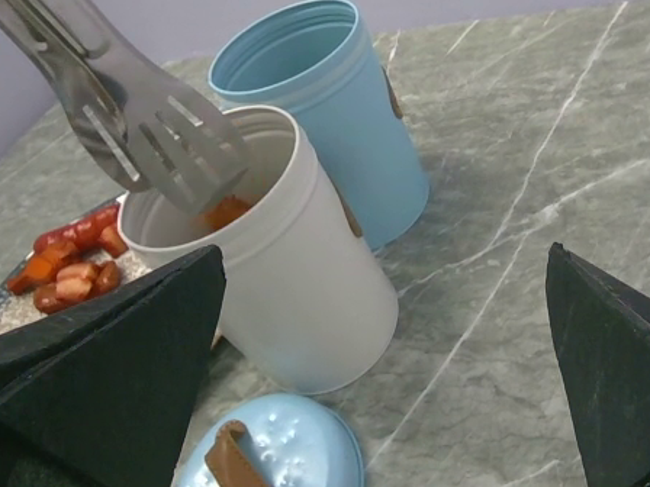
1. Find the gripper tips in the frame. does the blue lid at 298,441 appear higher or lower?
Lower.
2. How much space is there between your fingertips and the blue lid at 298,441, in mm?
211mm.
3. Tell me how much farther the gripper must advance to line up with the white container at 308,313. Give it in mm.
67mm.
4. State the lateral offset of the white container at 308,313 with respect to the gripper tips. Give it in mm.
46mm to the left.
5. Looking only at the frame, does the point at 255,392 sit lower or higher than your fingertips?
Lower.
